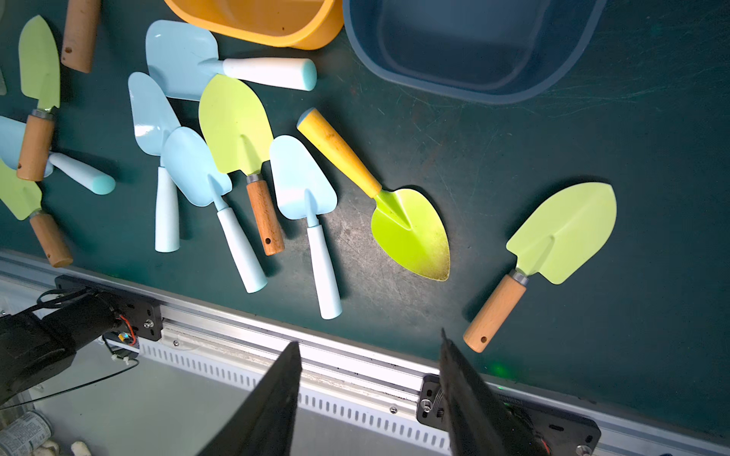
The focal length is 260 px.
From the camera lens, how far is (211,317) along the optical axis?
382mm

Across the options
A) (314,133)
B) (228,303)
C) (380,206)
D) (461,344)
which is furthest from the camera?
(228,303)

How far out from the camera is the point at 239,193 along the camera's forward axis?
0.32m

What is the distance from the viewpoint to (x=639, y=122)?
0.711 ft

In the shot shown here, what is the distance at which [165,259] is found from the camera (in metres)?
0.37

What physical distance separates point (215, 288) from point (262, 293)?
7.6cm

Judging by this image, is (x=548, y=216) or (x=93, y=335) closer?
(x=548, y=216)

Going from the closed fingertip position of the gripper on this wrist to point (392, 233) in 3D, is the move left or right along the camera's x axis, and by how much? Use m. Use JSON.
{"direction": "right", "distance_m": 0.026}

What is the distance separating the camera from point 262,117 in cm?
28.3

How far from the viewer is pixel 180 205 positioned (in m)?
0.34

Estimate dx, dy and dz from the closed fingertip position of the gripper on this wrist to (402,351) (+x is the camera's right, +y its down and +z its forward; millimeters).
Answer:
(44, 113, 236)

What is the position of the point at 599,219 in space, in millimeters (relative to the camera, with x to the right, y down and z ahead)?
(220, 4, 241)

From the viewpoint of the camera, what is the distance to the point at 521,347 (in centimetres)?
29.4

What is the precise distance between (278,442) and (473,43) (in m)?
0.28

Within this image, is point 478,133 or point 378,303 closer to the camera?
point 478,133

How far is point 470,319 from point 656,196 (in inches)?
7.90

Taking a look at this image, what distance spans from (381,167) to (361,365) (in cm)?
25.0

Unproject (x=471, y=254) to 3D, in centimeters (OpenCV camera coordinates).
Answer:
(11.5, 3.9, 27.7)

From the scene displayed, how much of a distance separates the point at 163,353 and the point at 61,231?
23.7 centimetres

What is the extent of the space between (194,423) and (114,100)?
1.659ft

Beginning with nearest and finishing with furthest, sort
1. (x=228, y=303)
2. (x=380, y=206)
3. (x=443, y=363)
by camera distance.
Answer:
(x=443, y=363)
(x=380, y=206)
(x=228, y=303)

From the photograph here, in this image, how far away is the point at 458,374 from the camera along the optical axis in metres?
0.09

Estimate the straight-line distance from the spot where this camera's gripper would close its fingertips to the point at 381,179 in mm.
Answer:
201

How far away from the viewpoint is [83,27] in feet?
0.89

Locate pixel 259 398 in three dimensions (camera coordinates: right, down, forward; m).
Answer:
(-0.029, 0.047, 0.071)

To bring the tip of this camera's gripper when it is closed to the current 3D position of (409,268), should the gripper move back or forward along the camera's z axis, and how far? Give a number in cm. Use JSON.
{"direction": "forward", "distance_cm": 19.3}

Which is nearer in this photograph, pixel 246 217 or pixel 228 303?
pixel 246 217
